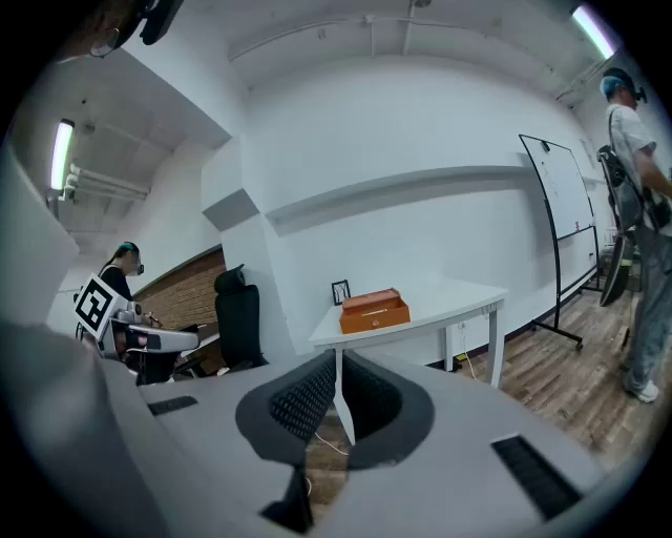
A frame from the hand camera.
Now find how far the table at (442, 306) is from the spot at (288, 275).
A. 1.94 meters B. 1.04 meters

B.

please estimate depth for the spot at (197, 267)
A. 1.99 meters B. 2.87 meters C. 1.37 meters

C.

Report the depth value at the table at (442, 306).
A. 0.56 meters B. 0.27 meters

A.

